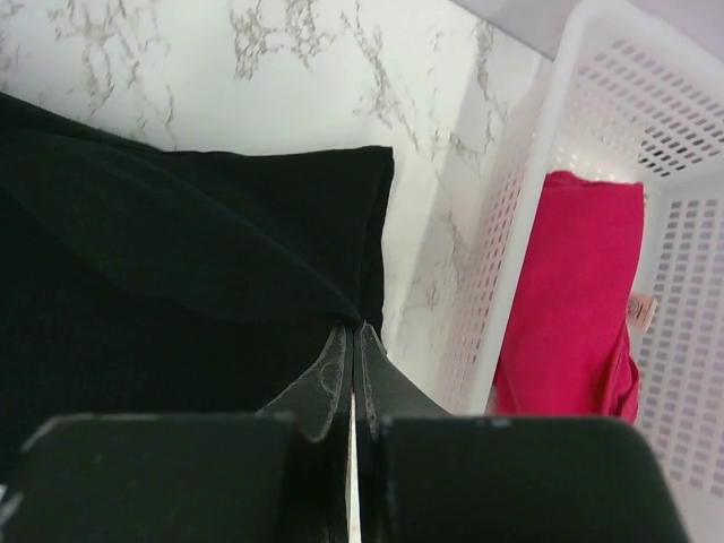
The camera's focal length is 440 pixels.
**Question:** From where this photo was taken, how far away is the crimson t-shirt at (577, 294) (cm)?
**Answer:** 30.1 cm

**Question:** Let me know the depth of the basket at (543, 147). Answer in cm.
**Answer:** 26.2 cm

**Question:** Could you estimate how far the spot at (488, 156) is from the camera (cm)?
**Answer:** 37.5 cm

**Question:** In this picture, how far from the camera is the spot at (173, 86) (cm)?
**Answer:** 29.7 cm

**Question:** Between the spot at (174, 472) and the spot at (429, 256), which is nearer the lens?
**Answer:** The spot at (174, 472)

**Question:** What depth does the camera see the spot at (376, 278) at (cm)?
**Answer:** 33.1 cm

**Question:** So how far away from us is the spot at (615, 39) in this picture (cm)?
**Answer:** 30.0 cm

